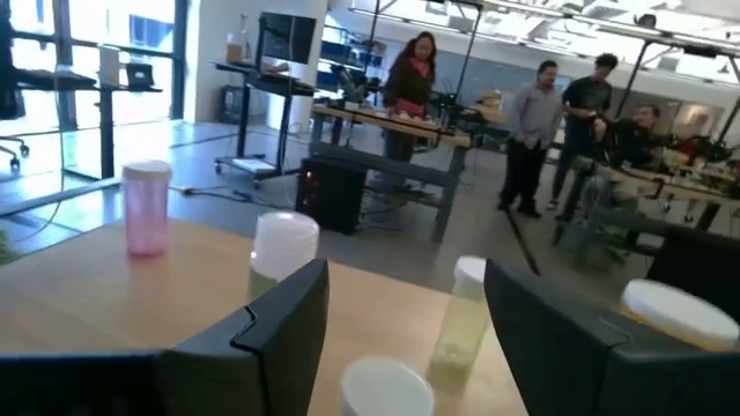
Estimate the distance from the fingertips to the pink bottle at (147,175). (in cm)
That's about 19.9 cm.
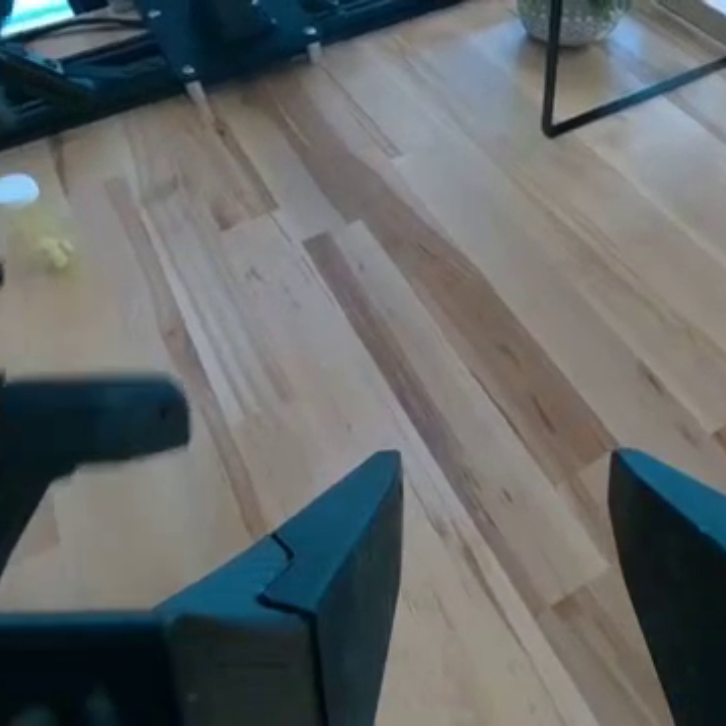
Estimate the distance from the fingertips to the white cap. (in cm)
That's about 40.4 cm.
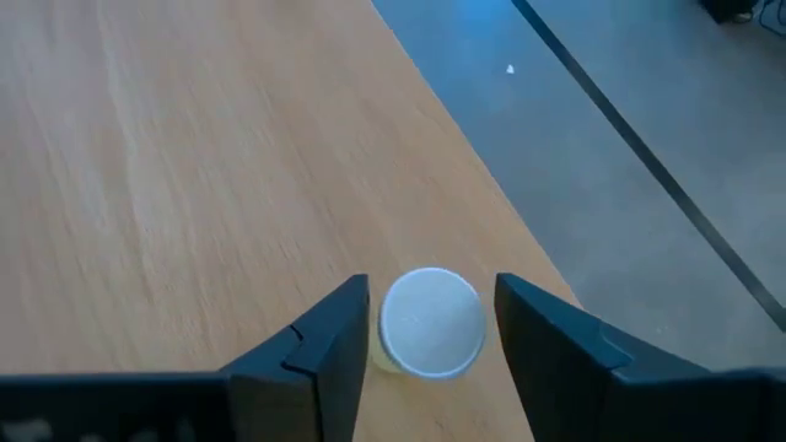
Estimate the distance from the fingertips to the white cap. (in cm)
That's about 1.6 cm.
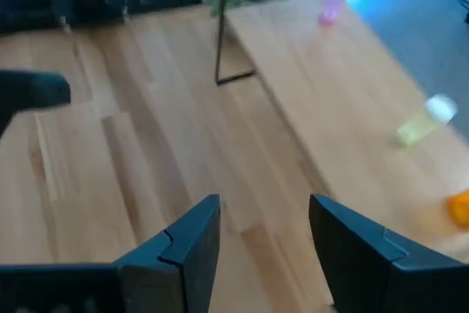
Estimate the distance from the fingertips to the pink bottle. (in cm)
That's about 38.0 cm.
